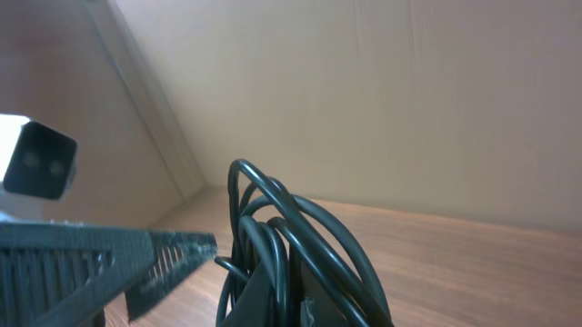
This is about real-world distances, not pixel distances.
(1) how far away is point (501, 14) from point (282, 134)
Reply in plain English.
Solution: The distance is about 52.1cm.
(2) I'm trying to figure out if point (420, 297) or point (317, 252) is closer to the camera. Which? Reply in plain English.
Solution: Looks like point (317, 252).
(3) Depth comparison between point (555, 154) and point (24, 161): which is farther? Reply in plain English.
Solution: It would be point (555, 154).
